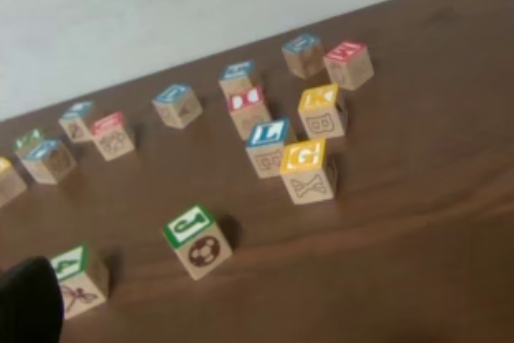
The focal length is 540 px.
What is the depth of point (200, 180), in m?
0.42
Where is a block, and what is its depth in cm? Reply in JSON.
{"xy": [195, 236], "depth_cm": 32.8}
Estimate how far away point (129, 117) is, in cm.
55.9
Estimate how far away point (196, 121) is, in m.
0.51
